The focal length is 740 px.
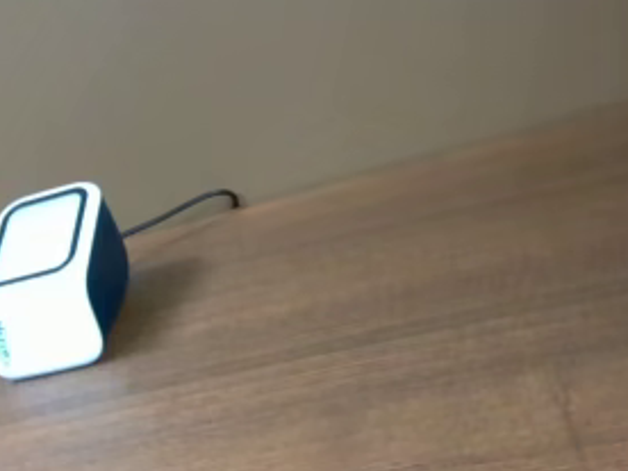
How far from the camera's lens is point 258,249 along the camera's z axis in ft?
1.881

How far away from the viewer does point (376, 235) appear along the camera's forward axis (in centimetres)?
53.6

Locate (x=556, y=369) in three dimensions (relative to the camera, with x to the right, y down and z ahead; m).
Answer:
(0.117, 0.065, 0.365)

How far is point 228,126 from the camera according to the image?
2.023 feet

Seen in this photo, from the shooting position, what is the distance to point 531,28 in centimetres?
57.7

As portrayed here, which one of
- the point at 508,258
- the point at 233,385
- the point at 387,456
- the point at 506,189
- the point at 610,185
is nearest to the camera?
the point at 387,456

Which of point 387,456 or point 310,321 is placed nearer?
point 387,456

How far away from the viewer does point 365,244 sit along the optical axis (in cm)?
53.1

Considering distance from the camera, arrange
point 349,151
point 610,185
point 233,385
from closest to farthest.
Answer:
point 233,385, point 610,185, point 349,151

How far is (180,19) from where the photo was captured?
22.51 inches

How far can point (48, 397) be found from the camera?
0.478 m

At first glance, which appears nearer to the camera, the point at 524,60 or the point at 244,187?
the point at 524,60

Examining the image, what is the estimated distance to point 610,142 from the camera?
1.813 feet

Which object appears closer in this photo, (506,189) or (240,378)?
(240,378)

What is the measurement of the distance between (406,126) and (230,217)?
0.168 metres

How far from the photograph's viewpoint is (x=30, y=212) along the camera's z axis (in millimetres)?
540

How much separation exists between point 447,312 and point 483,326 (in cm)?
2.6

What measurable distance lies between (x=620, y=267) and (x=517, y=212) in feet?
0.323

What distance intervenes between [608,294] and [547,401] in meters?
0.087

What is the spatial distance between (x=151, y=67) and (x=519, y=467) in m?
0.420

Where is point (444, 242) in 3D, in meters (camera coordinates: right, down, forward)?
(0.087, 0.004, 0.502)

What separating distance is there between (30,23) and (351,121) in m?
0.271

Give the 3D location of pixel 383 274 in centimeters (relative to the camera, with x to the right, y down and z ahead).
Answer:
(4.5, 2.5, 48.7)
